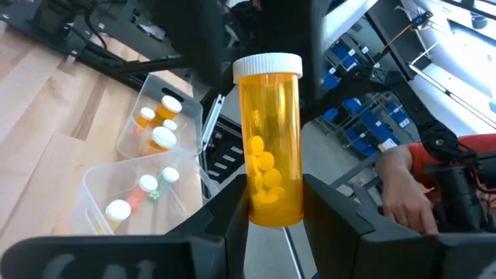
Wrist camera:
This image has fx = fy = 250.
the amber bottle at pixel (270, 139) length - 2.6 inches
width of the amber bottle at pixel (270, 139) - 0.9 inches
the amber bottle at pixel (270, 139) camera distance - 3.8 inches
